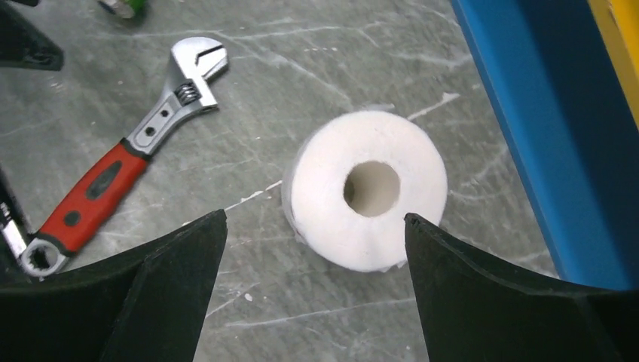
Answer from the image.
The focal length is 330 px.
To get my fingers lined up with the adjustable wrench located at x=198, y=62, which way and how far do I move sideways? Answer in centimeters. 11.3 centimeters to the left.
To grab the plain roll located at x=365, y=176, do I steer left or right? Right.
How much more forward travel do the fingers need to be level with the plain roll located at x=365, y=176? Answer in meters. 0.070 meters.
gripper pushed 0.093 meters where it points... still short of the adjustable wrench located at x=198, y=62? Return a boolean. True
